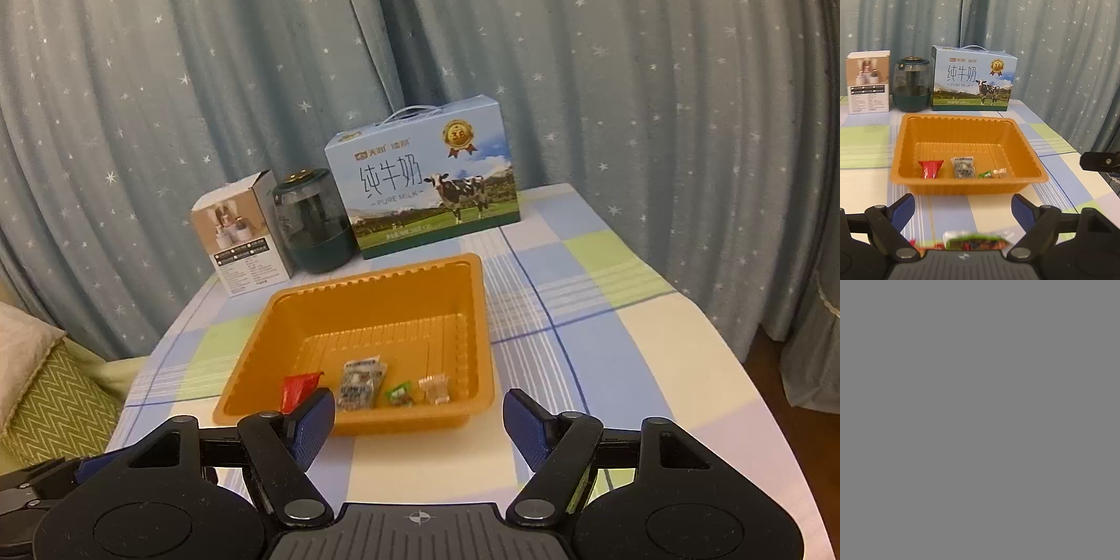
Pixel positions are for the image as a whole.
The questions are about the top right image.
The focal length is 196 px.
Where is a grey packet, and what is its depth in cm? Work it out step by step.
Position in the image: (964, 168)
Opposite edges: (952, 169), (974, 166)
Size in pixels = sqrt((974 - 952)^2 + (169 - 166)^2) = 22 px
Actual size ≈ 4.4 cm
Depth = focal length * actual size / size in pixels = 196 * 4.4 / 22 = 39.2 cm
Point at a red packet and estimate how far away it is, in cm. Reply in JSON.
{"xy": [929, 168], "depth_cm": 35.9}
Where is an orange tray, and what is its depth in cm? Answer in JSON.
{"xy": [969, 130], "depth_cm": 47.3}
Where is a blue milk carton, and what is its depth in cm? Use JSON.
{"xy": [973, 80], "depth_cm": 60.8}
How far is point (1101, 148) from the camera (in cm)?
124.6
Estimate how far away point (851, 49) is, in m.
0.611
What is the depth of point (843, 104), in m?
0.605
